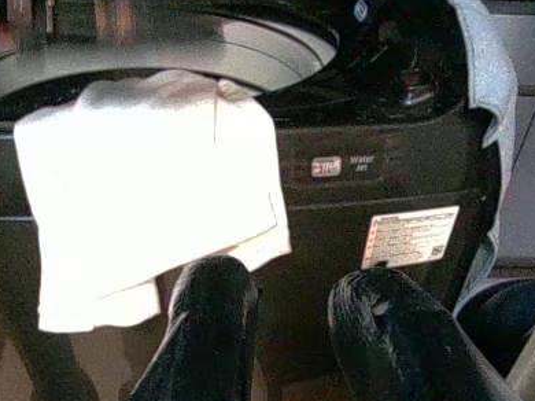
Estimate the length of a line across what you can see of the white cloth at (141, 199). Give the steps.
Actual size ≈ 14.9 cm
Edges: (33, 214), (279, 180)
Size in pixels = √((279 − 33)² + (214 − 180)²) = 248 px
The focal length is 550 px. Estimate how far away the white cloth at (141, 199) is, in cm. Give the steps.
Depth = focal length × actual size / size in pixels = 550 × 14.9 / 248 = 33.0 cm
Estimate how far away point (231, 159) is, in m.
0.325
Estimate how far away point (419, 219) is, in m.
0.378
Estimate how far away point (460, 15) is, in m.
0.365
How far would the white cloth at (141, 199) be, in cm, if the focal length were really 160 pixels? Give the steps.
Depth = focal length × actual size / size in pixels = 160 × 14.9 / 248 = 9.6 cm
